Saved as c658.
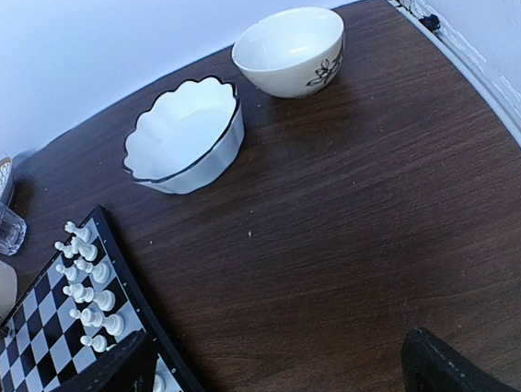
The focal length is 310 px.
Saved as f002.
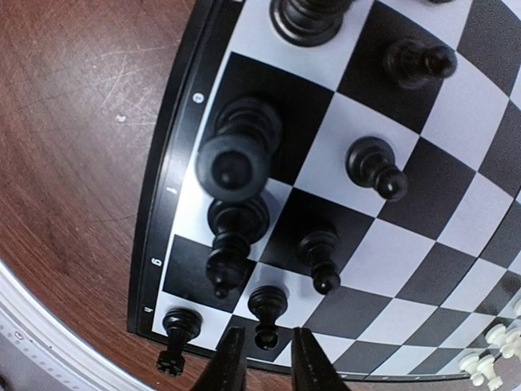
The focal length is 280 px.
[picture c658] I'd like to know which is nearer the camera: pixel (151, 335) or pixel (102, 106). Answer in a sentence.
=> It looks like pixel (151, 335) is nearer.
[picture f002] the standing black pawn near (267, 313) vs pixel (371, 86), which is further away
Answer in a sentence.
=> It would be the standing black pawn near (267, 313).
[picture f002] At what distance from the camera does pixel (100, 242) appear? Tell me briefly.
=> 11.7 centimeters or so.
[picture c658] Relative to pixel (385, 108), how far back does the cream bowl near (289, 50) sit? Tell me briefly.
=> Roughly 5.3 centimeters farther from the camera.
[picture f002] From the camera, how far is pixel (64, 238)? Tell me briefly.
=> 11.7 centimeters.
